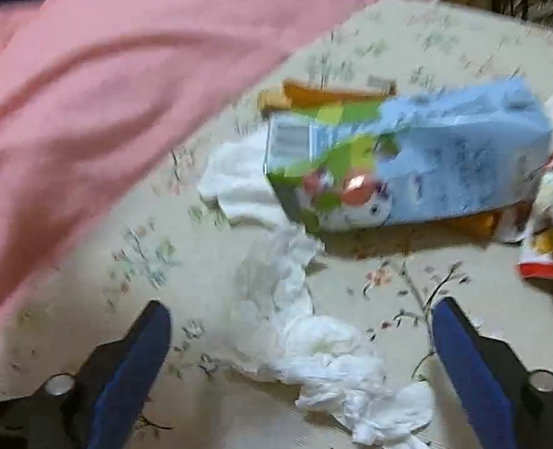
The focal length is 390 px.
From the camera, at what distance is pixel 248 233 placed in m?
0.193

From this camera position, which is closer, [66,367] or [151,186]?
[66,367]

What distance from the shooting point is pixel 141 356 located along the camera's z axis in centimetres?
9.5

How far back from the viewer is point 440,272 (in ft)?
0.521

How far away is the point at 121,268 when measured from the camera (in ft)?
0.630

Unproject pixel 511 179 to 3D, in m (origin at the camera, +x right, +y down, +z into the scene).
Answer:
(0.098, -0.018, 0.140)

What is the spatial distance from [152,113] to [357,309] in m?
0.195

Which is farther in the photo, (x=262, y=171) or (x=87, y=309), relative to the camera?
(x=262, y=171)

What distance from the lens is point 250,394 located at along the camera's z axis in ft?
0.459

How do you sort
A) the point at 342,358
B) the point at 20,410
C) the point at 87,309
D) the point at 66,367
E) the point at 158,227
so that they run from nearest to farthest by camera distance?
the point at 20,410 → the point at 342,358 → the point at 66,367 → the point at 87,309 → the point at 158,227

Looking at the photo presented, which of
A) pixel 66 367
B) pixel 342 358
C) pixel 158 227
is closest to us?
pixel 342 358

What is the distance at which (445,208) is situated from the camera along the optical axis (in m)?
0.151

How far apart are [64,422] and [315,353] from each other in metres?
0.088

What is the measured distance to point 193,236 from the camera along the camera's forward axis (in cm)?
19.8

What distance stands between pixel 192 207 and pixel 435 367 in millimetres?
148

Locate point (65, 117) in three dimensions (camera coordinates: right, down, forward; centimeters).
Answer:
(-14.3, -7.0, 22.5)

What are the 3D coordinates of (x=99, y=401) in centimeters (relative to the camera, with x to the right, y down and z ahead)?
(-3.9, 3.9, 7.2)

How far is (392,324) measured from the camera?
14.8cm

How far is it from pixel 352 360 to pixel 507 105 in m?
0.119

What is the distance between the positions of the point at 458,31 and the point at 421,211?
0.822ft

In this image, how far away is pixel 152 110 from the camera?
25.8 cm

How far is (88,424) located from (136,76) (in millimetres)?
253

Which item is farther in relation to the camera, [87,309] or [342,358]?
[87,309]
